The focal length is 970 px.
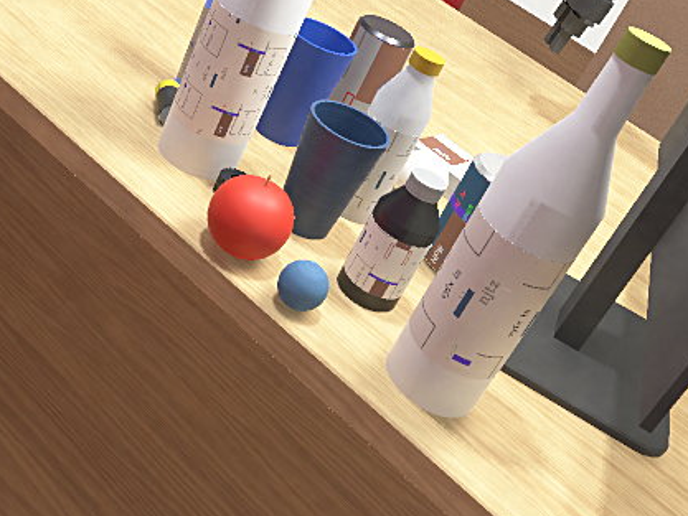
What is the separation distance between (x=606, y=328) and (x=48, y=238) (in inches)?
52.02

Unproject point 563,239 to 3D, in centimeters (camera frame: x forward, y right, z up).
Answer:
(64.2, 14.4, 1.2)

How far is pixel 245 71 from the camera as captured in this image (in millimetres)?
792

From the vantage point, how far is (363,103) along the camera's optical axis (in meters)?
1.025

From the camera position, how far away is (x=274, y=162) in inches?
36.70

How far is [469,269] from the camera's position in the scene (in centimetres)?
67.2

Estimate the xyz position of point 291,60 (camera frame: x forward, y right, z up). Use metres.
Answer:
(0.916, -0.050, 0.189)

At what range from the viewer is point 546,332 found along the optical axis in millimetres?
874

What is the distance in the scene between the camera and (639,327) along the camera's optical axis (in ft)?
3.155

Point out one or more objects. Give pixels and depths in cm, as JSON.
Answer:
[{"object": "bottle", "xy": [393, 243], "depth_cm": 76.2}, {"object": "cup", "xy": [330, 165], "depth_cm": 79.5}]

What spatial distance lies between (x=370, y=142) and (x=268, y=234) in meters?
0.153

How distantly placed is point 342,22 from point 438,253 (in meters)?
0.592

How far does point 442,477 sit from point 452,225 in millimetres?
263

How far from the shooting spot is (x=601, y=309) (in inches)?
33.35

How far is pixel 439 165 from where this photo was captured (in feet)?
3.146
